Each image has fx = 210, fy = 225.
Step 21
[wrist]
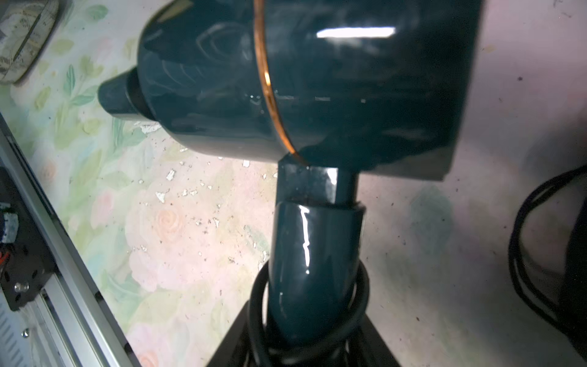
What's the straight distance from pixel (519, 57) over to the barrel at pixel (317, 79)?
Approximately 217 mm.
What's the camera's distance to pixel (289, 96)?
Approximately 55 mm.
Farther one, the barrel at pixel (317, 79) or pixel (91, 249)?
Pixel (91, 249).
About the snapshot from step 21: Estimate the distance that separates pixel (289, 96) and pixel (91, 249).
Approximately 323 mm.
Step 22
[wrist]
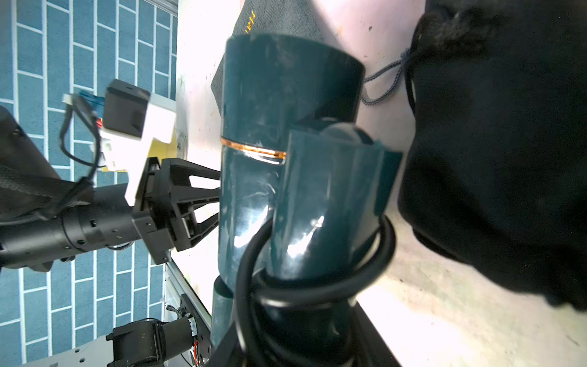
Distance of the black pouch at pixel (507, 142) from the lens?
Approximately 65 mm.
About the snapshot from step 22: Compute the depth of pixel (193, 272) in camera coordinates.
Approximately 494 mm.
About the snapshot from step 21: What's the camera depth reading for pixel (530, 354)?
Approximately 136 mm.
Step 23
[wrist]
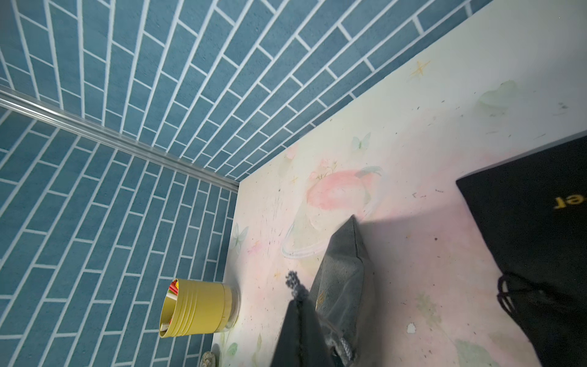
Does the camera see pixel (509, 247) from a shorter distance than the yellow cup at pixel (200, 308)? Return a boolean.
True
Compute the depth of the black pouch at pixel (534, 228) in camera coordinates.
Approximately 181 mm.
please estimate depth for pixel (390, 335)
Approximately 268 mm.
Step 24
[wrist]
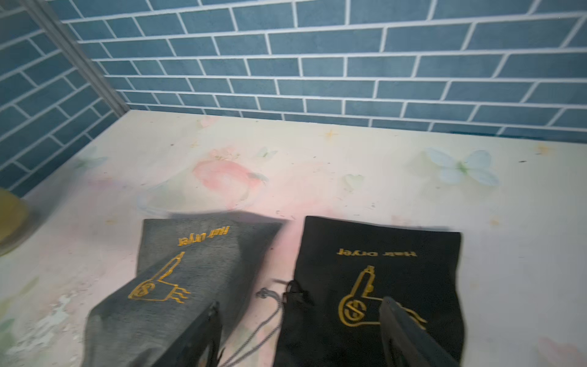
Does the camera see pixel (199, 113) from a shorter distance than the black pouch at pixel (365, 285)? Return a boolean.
False
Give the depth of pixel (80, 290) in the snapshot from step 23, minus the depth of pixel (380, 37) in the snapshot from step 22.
320 mm.
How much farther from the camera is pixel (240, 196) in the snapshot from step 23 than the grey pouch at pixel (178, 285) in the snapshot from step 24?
532 mm.
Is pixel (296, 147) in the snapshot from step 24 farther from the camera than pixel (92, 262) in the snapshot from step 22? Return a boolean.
False
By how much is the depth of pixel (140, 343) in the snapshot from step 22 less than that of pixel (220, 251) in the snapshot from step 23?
364 mm.
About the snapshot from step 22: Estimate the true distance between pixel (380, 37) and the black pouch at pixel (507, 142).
Approximately 141 mm.
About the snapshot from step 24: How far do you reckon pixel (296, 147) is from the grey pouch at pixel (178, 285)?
Approximately 324 mm.
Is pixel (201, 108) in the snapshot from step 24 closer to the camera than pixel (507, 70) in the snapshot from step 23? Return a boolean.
False
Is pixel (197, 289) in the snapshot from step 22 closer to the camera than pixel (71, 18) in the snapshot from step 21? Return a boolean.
False
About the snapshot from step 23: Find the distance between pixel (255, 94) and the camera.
Approximately 479 mm.
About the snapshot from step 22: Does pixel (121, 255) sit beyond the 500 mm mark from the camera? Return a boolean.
True
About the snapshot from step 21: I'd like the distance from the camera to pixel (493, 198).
Approximately 154 mm.
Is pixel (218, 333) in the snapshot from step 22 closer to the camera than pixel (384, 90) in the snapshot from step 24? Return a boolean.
True
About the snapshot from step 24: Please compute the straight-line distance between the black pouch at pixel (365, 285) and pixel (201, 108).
Approximately 603 mm.
